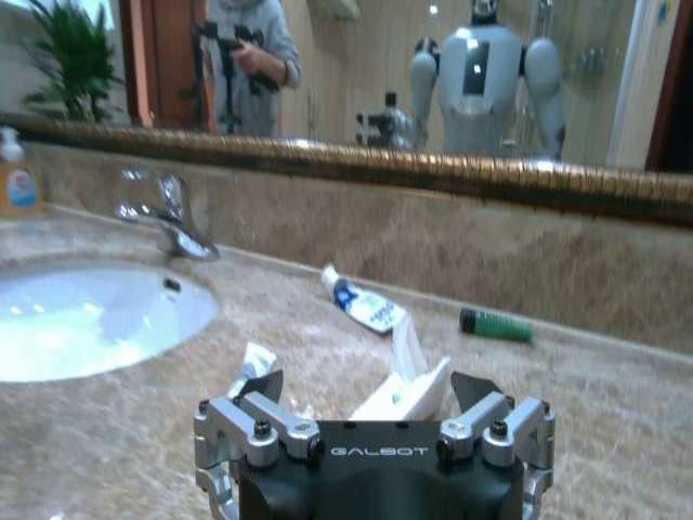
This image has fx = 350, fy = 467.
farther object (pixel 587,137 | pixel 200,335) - pixel 587,137
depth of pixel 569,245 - 50 cm
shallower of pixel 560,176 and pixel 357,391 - pixel 357,391
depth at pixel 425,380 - 34 cm
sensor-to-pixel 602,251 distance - 49 cm
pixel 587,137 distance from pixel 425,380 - 237 cm
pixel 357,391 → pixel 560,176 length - 36 cm
